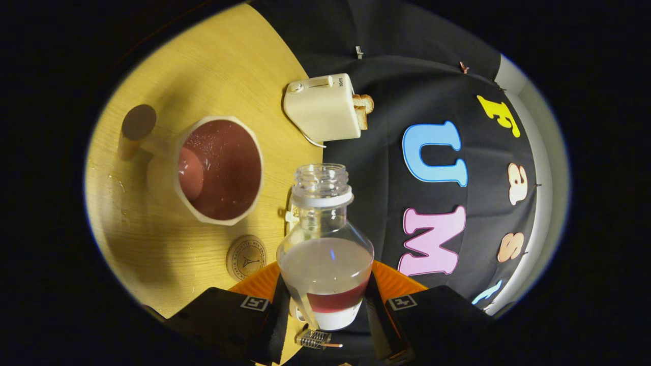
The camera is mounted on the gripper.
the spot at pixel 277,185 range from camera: 32.1 cm
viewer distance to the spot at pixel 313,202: 8.1 cm
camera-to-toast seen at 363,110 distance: 34.9 cm
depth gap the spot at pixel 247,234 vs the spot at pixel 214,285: 8.5 cm
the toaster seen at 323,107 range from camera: 31.2 cm
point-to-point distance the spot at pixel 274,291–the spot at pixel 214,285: 14.3 cm
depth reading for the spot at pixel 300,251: 8.7 cm
